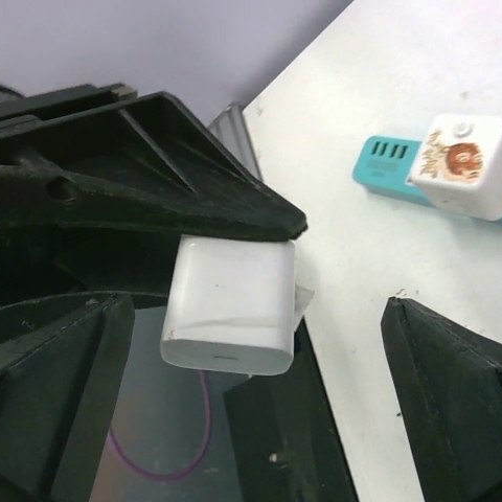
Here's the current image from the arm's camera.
Q: After img = np.flipud(img), which side of the light blue power strip is the white adapter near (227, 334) on, left or right?
A: Left.
Q: Horizontally speaking, is the light blue power strip between the white adapter and the right edge of the image?
A: Yes.
Q: Would the white adapter need a longer hook than the light blue power strip to pull it in to the camera?
A: No.
Q: A robot reported the light blue power strip as the less distant object compared with the white adapter. Was that report accurate?
A: No.
